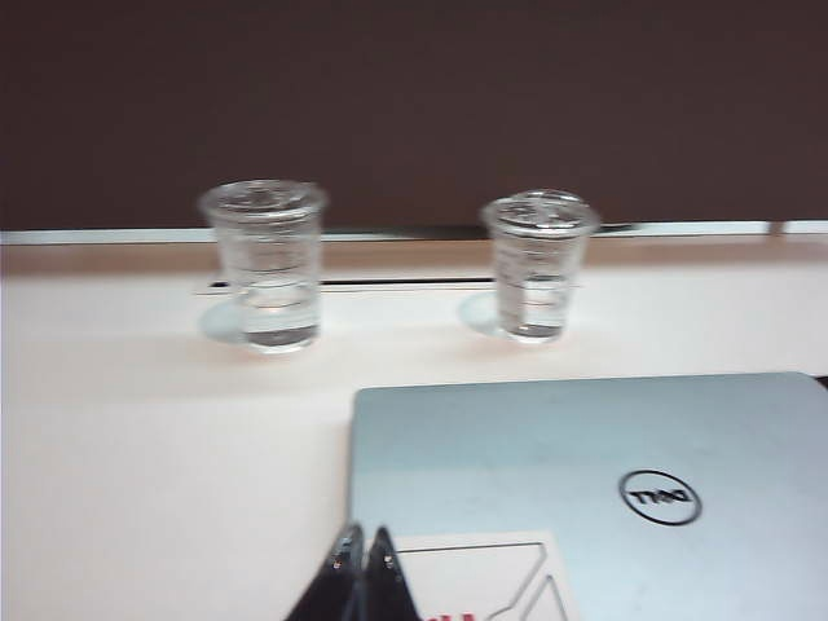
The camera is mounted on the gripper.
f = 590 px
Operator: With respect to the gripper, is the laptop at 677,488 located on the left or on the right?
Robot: right
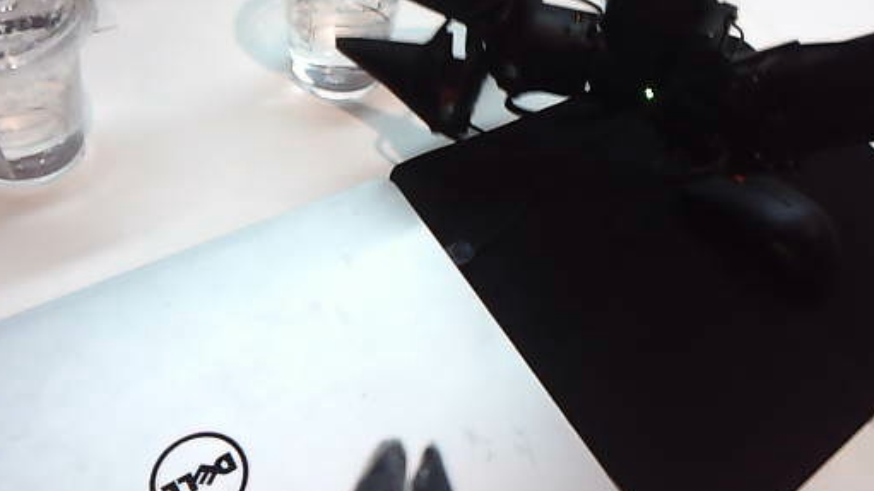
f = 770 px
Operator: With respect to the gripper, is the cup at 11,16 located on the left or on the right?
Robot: left
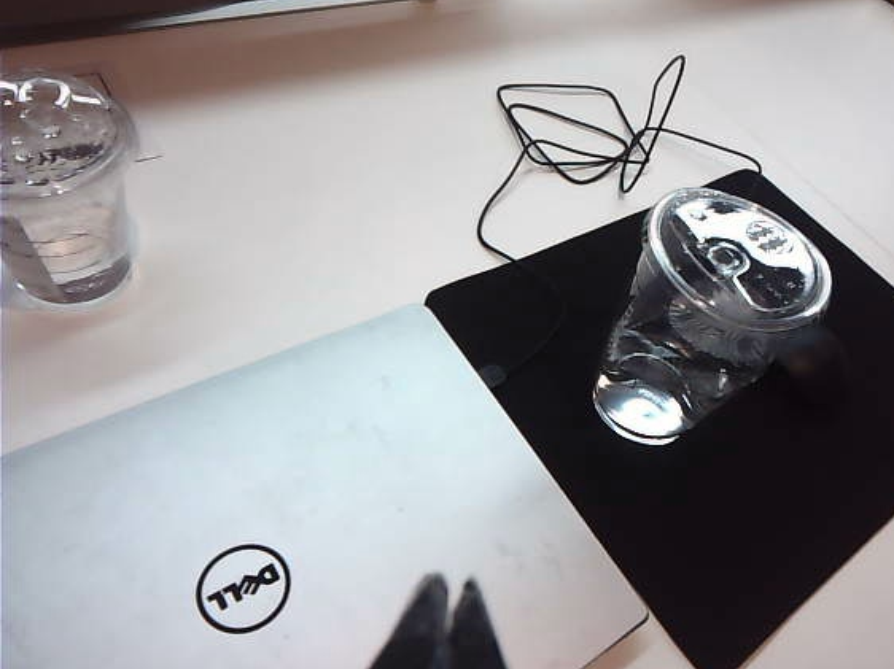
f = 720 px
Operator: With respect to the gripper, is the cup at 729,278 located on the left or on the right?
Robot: right
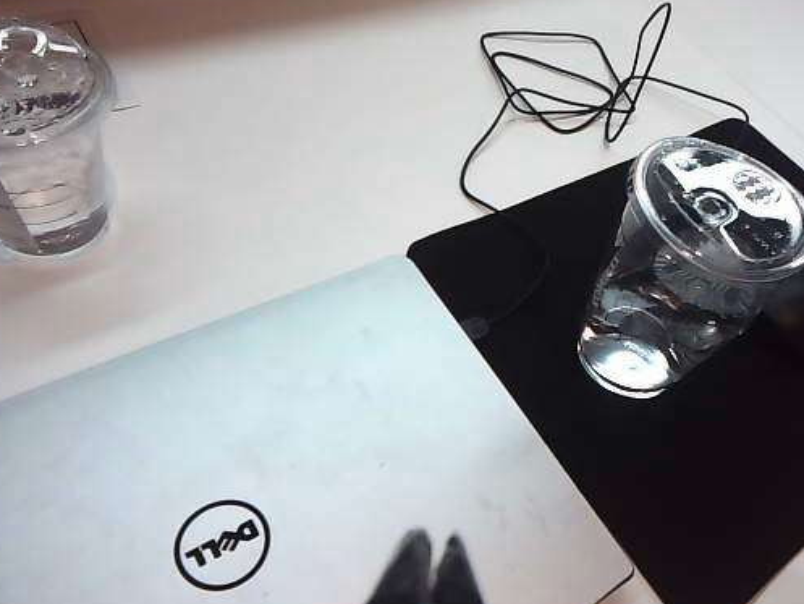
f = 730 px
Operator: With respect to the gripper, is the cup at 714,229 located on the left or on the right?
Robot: right
